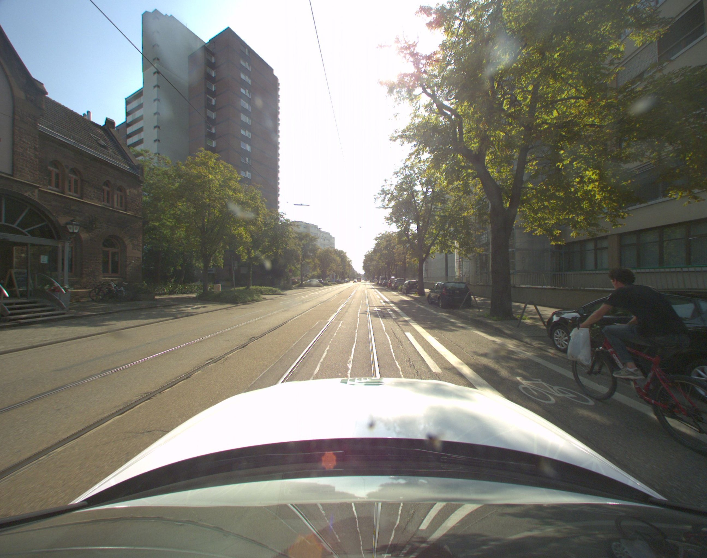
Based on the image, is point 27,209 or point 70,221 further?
point 70,221

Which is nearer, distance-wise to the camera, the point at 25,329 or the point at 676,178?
the point at 676,178

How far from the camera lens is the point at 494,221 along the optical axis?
994 cm

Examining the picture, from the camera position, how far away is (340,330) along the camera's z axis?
26.4 feet

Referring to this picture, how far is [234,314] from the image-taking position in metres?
12.4

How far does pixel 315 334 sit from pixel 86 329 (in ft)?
25.4

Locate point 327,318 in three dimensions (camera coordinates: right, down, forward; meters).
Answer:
(-1.21, 1.60, 10.32)

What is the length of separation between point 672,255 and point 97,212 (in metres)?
33.7

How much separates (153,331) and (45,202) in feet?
34.1

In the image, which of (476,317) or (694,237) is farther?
(694,237)

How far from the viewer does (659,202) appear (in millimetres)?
16147

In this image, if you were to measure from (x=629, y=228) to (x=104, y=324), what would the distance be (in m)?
29.3

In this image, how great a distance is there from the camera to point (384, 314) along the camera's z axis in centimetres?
1163

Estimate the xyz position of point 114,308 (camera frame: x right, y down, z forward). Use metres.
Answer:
(-11.36, 1.45, 12.34)

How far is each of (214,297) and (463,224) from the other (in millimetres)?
20920

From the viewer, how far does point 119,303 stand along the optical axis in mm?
14245

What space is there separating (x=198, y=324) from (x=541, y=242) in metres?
26.4

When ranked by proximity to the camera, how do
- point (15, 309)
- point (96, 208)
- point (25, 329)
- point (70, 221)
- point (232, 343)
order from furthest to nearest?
point (96, 208) > point (70, 221) > point (15, 309) > point (25, 329) > point (232, 343)

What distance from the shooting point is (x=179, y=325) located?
9.69 meters

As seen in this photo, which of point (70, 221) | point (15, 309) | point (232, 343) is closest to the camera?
point (232, 343)

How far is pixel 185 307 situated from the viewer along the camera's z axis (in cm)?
1505

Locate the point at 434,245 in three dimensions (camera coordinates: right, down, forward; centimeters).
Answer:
(719, -304, 2505)

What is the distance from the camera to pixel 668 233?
638 inches
